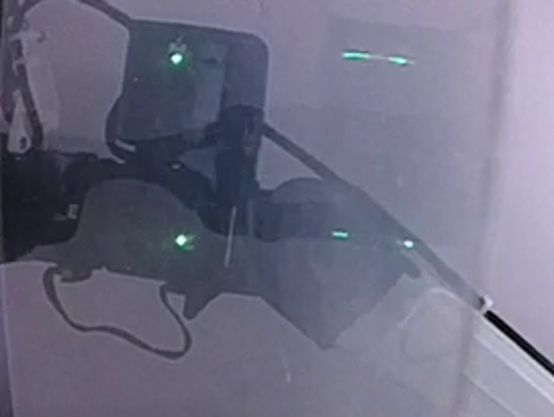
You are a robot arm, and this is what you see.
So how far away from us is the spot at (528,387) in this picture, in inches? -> around 13.6 inches
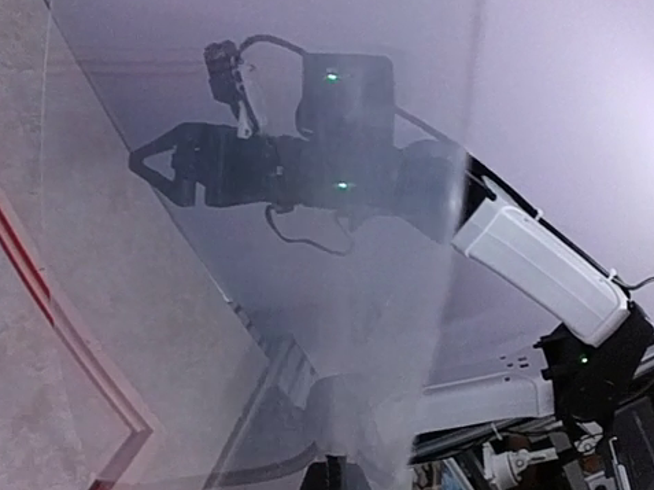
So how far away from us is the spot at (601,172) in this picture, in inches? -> around 22.1 inches
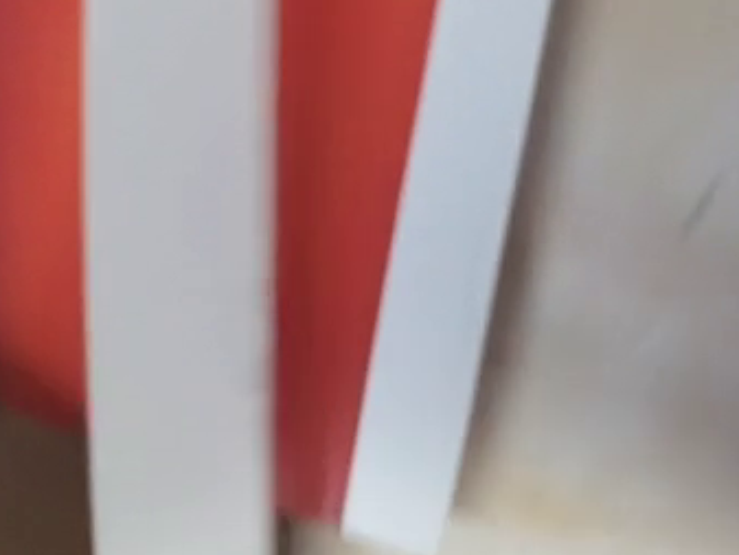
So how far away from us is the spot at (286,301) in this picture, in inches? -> around 6.8 inches
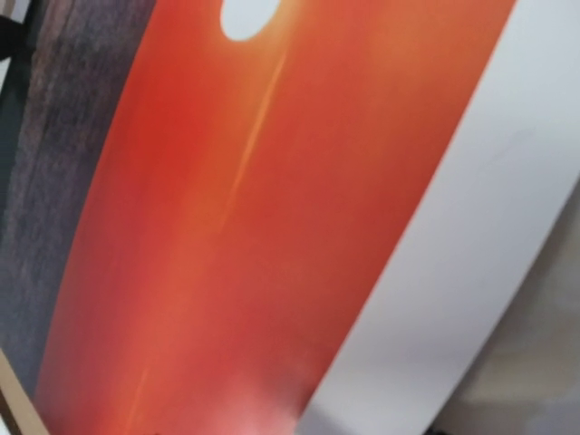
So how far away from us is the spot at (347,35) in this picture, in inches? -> around 4.2 inches
